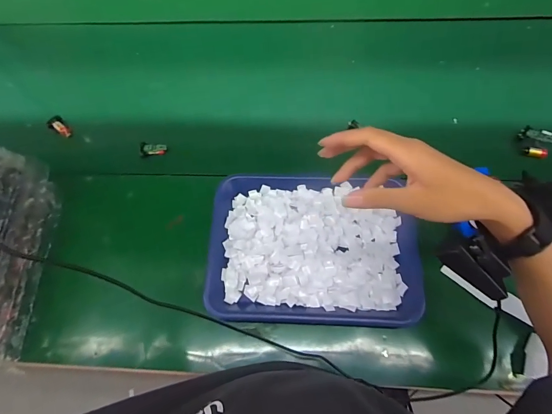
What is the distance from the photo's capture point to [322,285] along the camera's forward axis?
0.557 m

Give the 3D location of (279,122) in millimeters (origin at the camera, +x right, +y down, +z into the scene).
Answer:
(8, -188, 766)

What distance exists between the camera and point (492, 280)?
0.317 metres

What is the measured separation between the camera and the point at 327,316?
53.5 centimetres

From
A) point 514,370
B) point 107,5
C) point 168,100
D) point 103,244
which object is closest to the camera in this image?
point 514,370

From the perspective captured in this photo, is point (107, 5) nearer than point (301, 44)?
No

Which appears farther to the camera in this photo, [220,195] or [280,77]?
[280,77]

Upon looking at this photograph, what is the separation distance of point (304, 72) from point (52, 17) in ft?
2.378

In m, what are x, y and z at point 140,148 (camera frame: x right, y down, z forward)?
(-0.268, -0.116, 0.684)

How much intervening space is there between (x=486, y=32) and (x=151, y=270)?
1.836 m

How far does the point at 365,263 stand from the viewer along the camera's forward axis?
0.577 m

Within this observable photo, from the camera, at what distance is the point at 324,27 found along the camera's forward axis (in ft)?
2.592

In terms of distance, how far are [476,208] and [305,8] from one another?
94.4cm

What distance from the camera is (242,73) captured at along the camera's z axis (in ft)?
2.463

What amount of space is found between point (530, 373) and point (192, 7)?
3.662 feet

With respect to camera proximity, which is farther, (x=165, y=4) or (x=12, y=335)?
(x=165, y=4)

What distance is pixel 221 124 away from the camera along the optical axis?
0.743 meters

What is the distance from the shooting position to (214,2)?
0.977 metres

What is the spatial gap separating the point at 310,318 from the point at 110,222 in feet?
1.331

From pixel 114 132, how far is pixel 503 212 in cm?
67.8

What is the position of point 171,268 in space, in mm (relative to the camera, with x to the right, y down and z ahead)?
(-207, 122, 684)

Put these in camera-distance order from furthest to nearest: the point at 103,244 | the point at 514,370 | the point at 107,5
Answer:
the point at 107,5 → the point at 103,244 → the point at 514,370

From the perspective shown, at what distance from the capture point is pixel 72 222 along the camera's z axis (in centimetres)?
61.7
